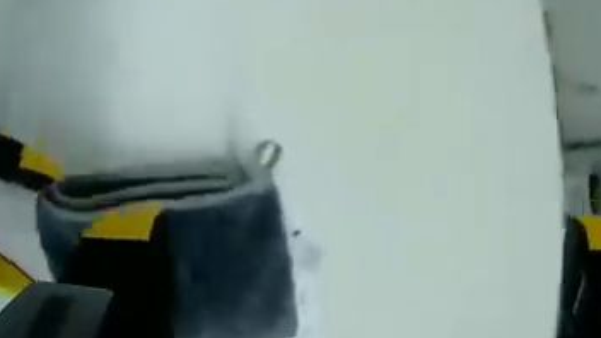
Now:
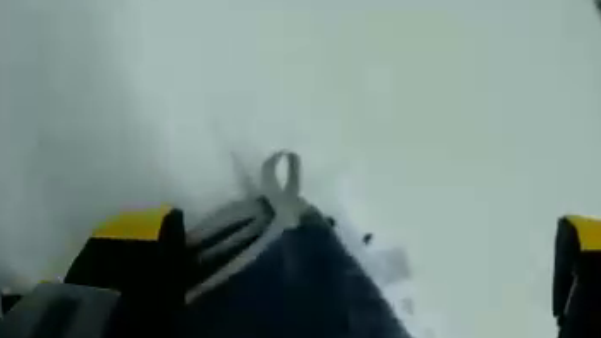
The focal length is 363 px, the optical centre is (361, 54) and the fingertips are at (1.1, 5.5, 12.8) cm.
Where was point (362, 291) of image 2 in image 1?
[281, 260]
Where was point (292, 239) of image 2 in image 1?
[255, 201]
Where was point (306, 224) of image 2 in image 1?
[268, 195]
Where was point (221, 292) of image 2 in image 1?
[181, 215]
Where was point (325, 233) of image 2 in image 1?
[276, 208]
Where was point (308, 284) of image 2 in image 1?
[246, 237]
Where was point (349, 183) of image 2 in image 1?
[298, 188]
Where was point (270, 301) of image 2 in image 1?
[219, 233]
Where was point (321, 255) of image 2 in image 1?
[266, 222]
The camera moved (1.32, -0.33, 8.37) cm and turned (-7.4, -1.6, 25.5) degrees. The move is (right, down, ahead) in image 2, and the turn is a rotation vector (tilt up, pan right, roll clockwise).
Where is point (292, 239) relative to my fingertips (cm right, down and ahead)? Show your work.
Match in image 1: (255, 201)
Lens distortion: noticeable, but triangulation still works here
With the camera's turn undone = (255, 201) rotated by (7.4, 1.6, -25.5) degrees = (330, 177)
Parallax in y = 177 - 239 = -62 px
Pixels from centre = 177 - 54 = 123 px
Depth = (focal length × move down - pixels from centre × move ahead) / parallax = (363 × (-0.33) - 123 × 8.37) / (-62) = (-119.79 - 1029.51) / (-62) = -1149.3 / (-62) = 18.5 cm
Right of the camera ≈ -3.9 cm
Down from the camera ≈ 10.6 cm
Offset = (right, down, depth) - fingertips = (-3.9, 10.6, 18.5) - (1.1, 5.5, 12.8) = (-5.0, 5.1, 5.7) cm
Between the fingers? no
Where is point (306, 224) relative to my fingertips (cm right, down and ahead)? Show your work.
Match in image 1: (268, 195)
Lens distortion: noticeable, but triangulation still works here
With the camera's turn undone = (268, 195) rotated by (7.4, 1.6, -25.5) degrees = (339, 167)
Parallax in y = 167 - 224 = -57 px
Pixels from centre = 167 - 54 = 113 px
Depth = (focal length × move down - pixels from centre × move ahead) / parallax = (363 × (-0.33) - 113 × 8.37) / (-57) = (-119.79 - 945.81) / (-57) = -1065.6 / (-57) = 18.7 cm
Right of the camera ≈ -3.1 cm
Down from the camera ≈ 9.6 cm
Offset = (right, down, depth) - fingertips = (-3.1, 9.6, 18.7) - (1.1, 5.5, 12.8) = (-4.2, 4.1, 5.9) cm
Between the fingers? no
